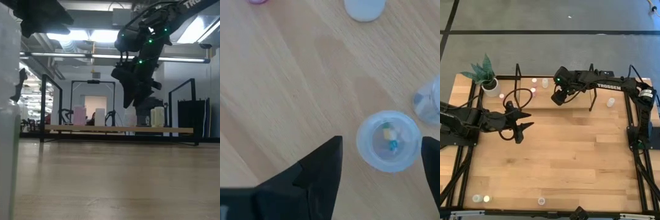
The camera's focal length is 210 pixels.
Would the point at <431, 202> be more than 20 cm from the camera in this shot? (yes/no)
No.
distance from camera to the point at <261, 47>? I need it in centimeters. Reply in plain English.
17.7 cm, roughly.
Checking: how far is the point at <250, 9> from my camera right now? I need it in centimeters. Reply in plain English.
Around 18.2 cm.
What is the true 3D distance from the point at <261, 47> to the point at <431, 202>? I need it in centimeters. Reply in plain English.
Estimated: 18.1 cm.
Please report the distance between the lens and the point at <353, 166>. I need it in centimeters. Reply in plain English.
The camera is 15.8 cm from the point at <353, 166>.
